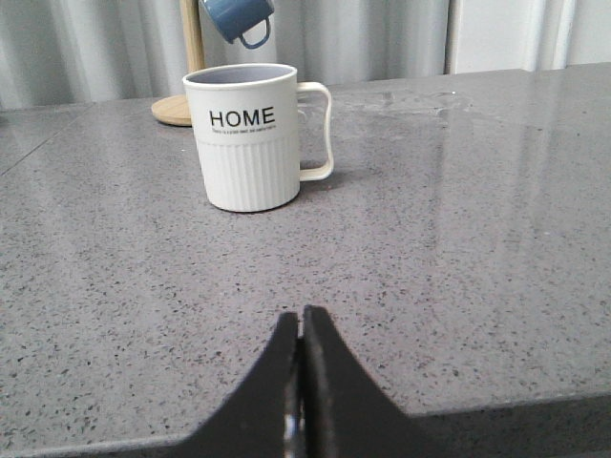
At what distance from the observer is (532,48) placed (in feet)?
2.441

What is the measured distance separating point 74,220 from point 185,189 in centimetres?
9.0

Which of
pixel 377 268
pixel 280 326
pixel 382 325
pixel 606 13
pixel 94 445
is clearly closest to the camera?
pixel 280 326

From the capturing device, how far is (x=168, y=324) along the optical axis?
0.247 meters

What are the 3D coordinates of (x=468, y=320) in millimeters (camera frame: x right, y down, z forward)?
(83, 51, 237)

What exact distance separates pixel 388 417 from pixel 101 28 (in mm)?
750

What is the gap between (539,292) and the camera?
25.4 centimetres

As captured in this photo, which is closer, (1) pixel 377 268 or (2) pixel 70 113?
(1) pixel 377 268

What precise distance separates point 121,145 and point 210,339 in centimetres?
36.2

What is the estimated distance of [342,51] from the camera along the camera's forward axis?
0.745 meters

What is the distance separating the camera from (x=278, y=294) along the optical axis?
26.5cm

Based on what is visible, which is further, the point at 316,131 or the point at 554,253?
the point at 316,131

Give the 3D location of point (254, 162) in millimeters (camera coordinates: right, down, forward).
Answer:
(-35, -40, 337)

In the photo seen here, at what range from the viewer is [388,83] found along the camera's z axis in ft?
2.414

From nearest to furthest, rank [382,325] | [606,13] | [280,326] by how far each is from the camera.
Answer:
[280,326], [382,325], [606,13]

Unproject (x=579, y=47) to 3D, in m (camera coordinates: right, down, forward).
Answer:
(0.442, -0.273, 0.758)

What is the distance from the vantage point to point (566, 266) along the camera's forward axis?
0.274 meters

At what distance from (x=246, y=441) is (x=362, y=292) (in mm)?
203

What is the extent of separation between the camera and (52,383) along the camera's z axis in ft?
0.707

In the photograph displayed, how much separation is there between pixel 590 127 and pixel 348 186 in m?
0.288

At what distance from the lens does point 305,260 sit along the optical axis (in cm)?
29.4

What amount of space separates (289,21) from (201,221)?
0.478 m

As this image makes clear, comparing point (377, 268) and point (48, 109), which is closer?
point (377, 268)
